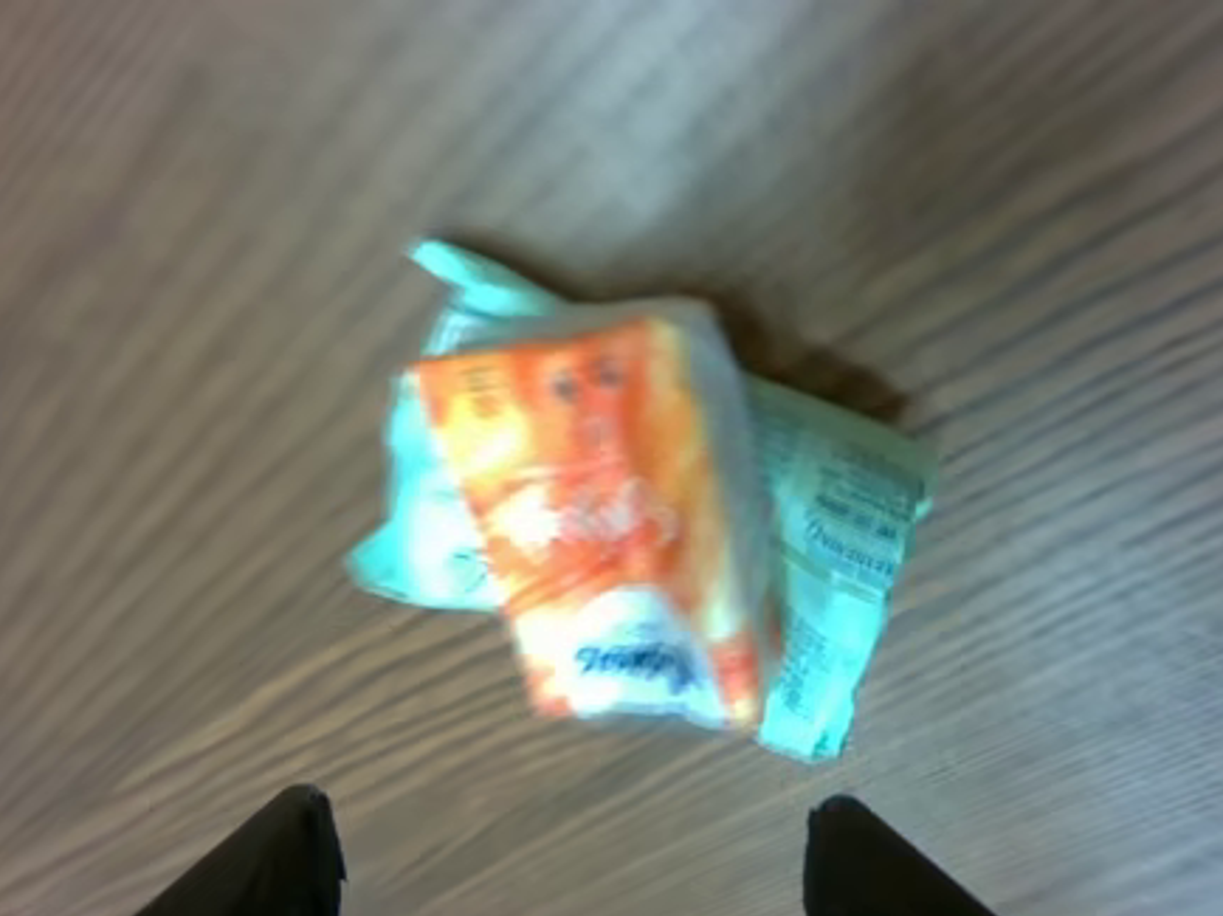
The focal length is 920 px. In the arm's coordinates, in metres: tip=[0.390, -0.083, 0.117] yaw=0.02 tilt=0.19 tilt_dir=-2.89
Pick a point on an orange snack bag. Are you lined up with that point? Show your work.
Orange snack bag: at (590, 418)
Spot straight below the gripper: (667, 530)
Error right in the picture ≈ -0.015 m
Error up in the picture ≈ 0.017 m
Picture right, in the arm's axes = (cos(yaw), sin(yaw)) = (cos(0.02), sin(0.02)) = (1.000, 0.020)
Picture up, in the arm's axes = (-sin(yaw), cos(yaw)) = (-0.020, 1.000)
Move = error right · picture right + error up · picture up = -0.015 · (1.000, 0.020) + 0.017 · (-0.020, 1.000) = (-0.015, 0.017) m
New position = tip + move = (0.390, -0.083) + (-0.015, 0.017) = (0.375, -0.066) m
Length of the move = √((-0.015)² + 0.017²) = 0.023 m
Lined up (within 0.02 m)? 0.023 ≥ 0.02, so no
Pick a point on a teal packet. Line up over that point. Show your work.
Teal packet: at (846, 474)
Spot straight below the gripper: (667, 530)
Error right in the picture ≈ 0.029 m
Error up in the picture ≈ 0.003 m
Picture right, in the arm's axes = (cos(yaw), sin(yaw)) = (cos(0.02), sin(0.02)) = (1.000, 0.020)
Picture up, in the arm's axes = (-sin(yaw), cos(yaw)) = (-0.020, 1.000)
Move = error right · picture right + error up · picture up = 0.029 · (1.000, 0.020) + 0.003 · (-0.020, 1.000) = (0.029, 0.004) m
New position = tip + move = (0.390, -0.083) + (0.029, 0.004) = (0.419, -0.079) m
Length of the move = √(0.029² + 0.004²) = 0.029 m
Lined up already (within 0.02 m)? 0.029 ≥ 0.02, so no
